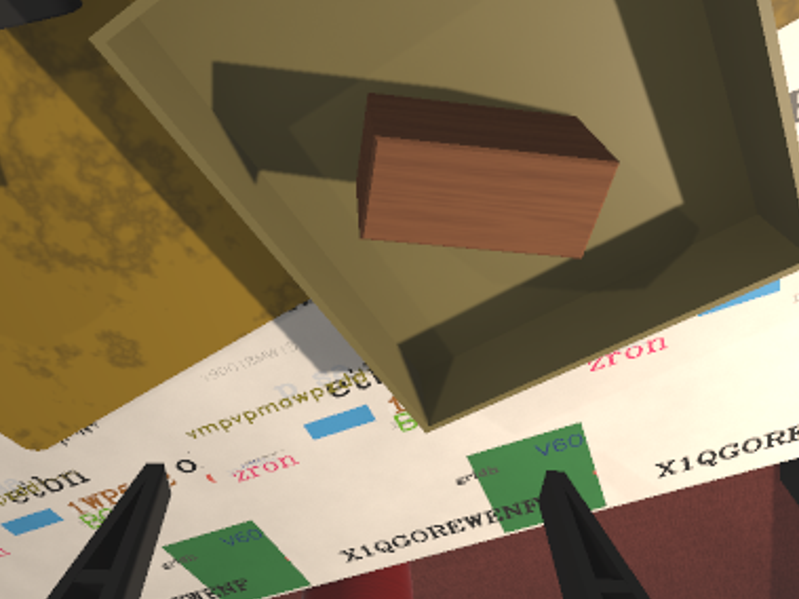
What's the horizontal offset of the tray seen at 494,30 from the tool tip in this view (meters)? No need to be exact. right: 0.04
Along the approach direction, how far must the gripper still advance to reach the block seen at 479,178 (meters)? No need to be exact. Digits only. 0.07
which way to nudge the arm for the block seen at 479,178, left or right right
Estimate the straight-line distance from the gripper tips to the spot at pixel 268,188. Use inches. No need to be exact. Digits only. 4
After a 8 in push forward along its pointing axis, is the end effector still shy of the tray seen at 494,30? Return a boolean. False
